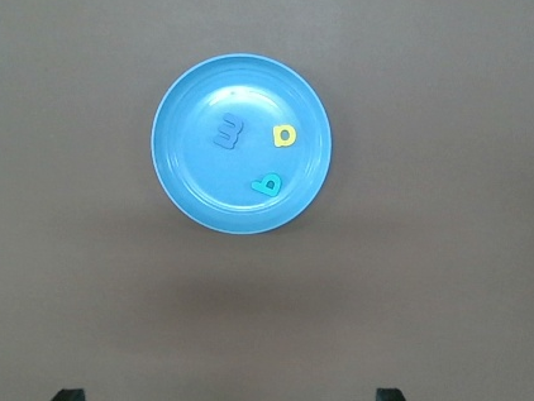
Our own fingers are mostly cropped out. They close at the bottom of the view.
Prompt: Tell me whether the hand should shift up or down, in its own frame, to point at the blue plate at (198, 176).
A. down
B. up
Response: B

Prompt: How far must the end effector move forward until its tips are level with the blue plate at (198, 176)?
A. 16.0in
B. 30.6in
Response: A

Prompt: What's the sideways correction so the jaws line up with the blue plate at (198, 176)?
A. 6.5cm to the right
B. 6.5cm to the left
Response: B

